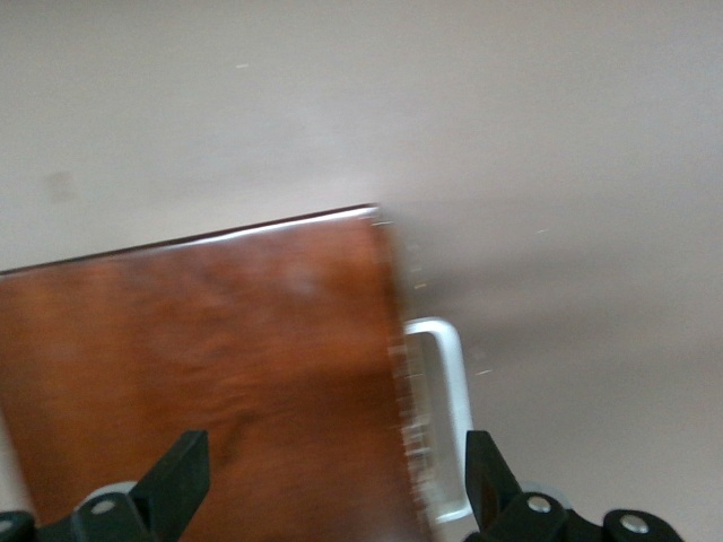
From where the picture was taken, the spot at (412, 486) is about 28.4 centimeters away.
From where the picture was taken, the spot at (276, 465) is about 27.9 centimeters away.
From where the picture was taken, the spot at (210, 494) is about 28.2 centimeters away.
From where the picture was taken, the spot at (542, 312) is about 47.9 centimeters away.
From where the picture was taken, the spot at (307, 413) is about 27.4 centimeters away.
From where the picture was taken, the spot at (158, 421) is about 27.3 centimeters away.
